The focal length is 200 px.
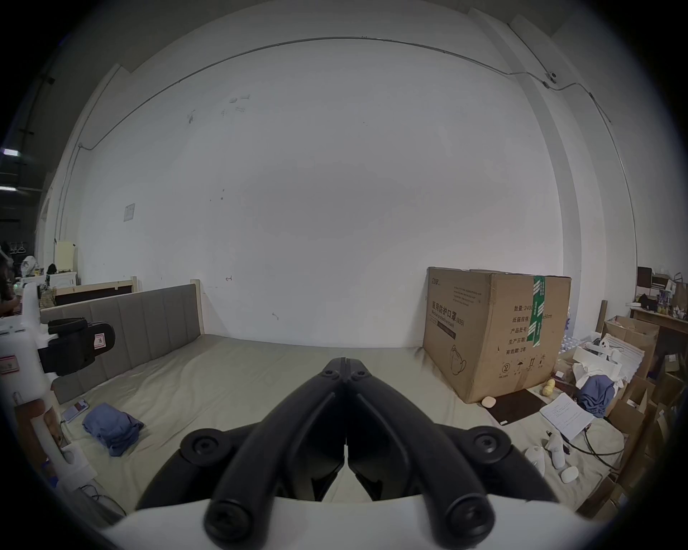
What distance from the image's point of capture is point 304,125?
1.132 meters

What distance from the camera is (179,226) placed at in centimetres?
120.8

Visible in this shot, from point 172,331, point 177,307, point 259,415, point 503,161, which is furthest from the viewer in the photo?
point 503,161

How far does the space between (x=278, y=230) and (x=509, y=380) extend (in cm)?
141.1

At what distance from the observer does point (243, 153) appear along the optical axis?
1.159 metres

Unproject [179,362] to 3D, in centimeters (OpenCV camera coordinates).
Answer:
(-83.6, 44.2, 75.2)

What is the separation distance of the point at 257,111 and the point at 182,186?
82.5 centimetres

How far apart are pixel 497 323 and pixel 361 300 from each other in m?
0.766

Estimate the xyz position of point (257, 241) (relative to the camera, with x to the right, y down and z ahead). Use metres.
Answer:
(-0.538, -0.211, 1.195)

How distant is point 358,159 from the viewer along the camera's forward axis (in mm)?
1137

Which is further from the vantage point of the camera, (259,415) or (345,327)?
(345,327)

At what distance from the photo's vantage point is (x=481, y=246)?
113.1 centimetres

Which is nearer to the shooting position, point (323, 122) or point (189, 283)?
point (323, 122)

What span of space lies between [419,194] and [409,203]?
3.71 inches

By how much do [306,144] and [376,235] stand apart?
759 mm

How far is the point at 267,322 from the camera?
4.016 ft

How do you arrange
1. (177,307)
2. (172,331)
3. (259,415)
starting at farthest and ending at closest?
1. (177,307)
2. (172,331)
3. (259,415)

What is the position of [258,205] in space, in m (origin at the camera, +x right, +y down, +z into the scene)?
(-0.545, -0.446, 1.179)

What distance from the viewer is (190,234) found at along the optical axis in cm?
120.8

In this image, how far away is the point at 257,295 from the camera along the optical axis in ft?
3.990

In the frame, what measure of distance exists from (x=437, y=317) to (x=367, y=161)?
39.69 inches

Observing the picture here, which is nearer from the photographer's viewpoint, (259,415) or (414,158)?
(259,415)

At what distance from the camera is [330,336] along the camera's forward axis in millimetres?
1213
